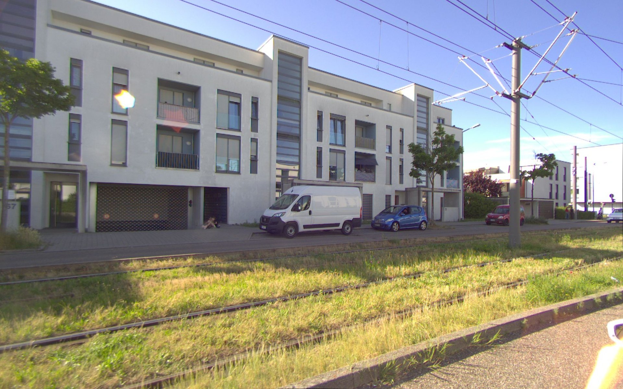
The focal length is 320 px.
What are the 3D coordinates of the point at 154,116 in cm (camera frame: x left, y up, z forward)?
(940, 456, 1886)

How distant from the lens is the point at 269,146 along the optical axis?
75.3ft

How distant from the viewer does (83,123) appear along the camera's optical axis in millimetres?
16944

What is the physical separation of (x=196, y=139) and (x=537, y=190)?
5006 centimetres

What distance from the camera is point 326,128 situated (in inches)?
1020

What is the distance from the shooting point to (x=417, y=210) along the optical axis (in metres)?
20.6

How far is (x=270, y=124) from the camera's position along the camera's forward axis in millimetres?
22910

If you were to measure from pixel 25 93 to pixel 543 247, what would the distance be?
17.5 m

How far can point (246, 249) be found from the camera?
29.9ft

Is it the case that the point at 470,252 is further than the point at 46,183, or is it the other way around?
the point at 46,183

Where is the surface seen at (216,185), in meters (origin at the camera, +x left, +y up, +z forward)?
(7.10, 0.81, 23.20)

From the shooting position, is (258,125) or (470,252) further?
(258,125)

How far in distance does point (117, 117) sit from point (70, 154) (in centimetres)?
302

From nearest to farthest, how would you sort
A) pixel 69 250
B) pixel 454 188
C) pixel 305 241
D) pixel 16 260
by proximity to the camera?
1. pixel 16 260
2. pixel 69 250
3. pixel 305 241
4. pixel 454 188

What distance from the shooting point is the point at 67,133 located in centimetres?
1676

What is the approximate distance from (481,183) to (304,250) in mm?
44480

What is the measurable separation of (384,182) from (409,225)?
28.9 ft

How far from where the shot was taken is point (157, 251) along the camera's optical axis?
29.8 ft

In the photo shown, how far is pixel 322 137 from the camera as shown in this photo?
25.7 meters

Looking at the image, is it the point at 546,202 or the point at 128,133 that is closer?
the point at 128,133

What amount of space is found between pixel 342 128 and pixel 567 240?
17.9 m

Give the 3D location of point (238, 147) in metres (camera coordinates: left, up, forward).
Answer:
(5.12, 3.20, 21.70)

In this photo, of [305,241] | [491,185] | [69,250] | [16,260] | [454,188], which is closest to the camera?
[16,260]
